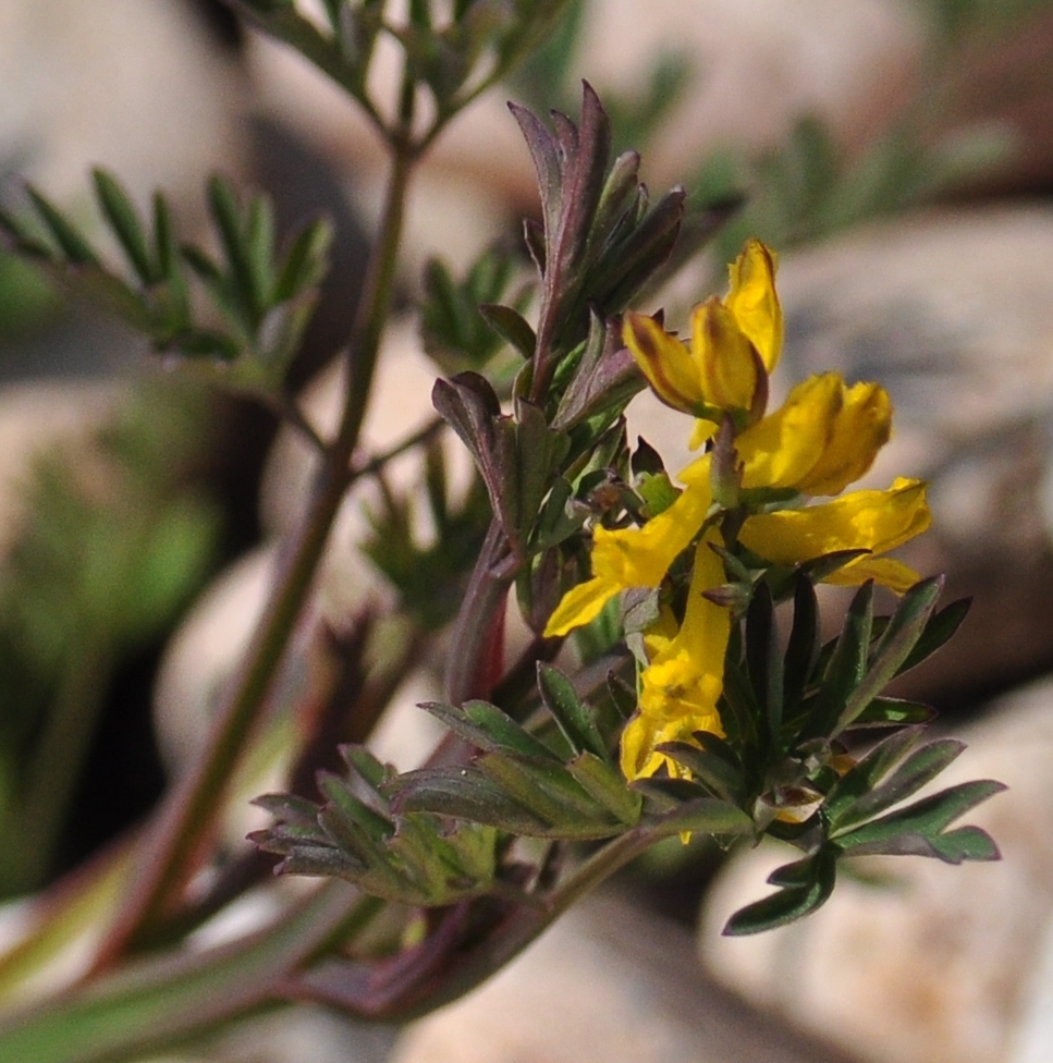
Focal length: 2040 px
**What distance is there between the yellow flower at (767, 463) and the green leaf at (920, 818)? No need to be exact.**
0.03 m

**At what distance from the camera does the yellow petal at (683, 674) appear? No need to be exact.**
0.13 m

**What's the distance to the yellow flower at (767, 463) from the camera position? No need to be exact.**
0.13 m

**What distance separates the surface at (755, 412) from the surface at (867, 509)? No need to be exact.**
0.01 m

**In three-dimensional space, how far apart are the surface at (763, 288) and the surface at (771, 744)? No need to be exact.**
0.03 m

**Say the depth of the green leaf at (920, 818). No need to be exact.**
0.14 m

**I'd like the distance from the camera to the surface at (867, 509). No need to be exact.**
0.13 m

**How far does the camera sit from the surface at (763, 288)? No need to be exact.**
0.13 m

